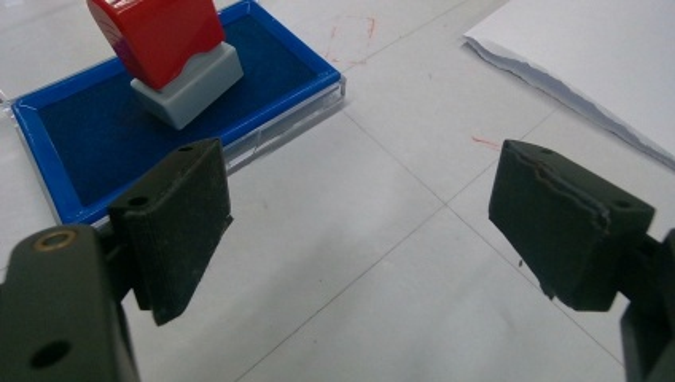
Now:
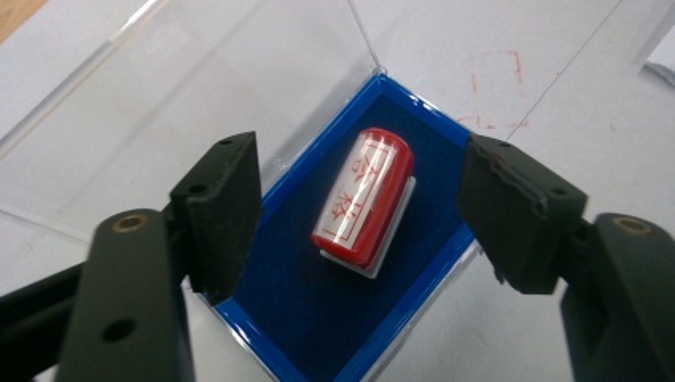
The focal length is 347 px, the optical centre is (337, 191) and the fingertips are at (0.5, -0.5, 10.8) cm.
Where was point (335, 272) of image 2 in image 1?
[147, 121]
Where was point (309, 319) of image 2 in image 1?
[105, 151]
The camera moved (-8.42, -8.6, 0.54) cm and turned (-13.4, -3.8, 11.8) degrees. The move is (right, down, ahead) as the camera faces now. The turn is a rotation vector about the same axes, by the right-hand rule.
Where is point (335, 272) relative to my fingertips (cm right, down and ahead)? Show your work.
In image 1: (147, 121)
Lens distortion: small
Without the rotation = (147, 121) rotated by (13.4, 3.8, -11.8) degrees = (146, 76)
Shift in y = 76 − 272 = -196 px
Pixels from centre = 76 − 191 = -115 px
Depth = (focal length × move down − pixels from centre × move ahead) / shift = (347 × (-8.6) − (-115) × 0.54) / (-196) = (-2984.2 − (-62.1)) / (-196) = -2922.1 / (-196) = 14.9 cm
Right of the camera = (x − centre x) × depth / focal length = (335 − 337) × 14.9 / 347 = -0.1 cm
Down from the camera = (y − centre y) × depth / focal length = (272 − 191) × 14.9 / 347 = 3.5 cm
Offset = (right, down, depth) − fingertips = (-0.1, 3.5, 14.9) − (0.5, -0.5, 10.8) = (-0.6, 4.0, 4.1) cm
Between the fingers? no
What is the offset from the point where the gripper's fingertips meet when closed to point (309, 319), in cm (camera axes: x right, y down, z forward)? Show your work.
In image 1: (105, 151)
Lens distortion: small
Without the rotation = (105, 151) rotated by (13.4, 3.8, -11.8) degrees = (117, 116)
Shift in y = 116 − 319 = -203 px
Pixels from centre = 116 − 191 = -75 px
Depth = (focal length × move down − pixels from centre × move ahead) / shift = (347 × (-8.6) − (-75) × 0.54) / (-203) = (-2984.2 − (-40.5)) / (-203) = -2943.7 / (-203) = 14.5 cm
Right of the camera = (x − centre x) × depth / focal length = (309 − 337) × 14.5 / 347 = -1.2 cm
Down from the camera = (y − centre y) × depth / focal length = (319 − 191) × 14.5 / 347 = 5.3 cm
Offset = (right, down, depth) − fingertips = (-1.2, 5.3, 14.5) − (0.5, -0.5, 10.8) = (-1.7, 5.8, 3.7) cm
Between the fingers? no
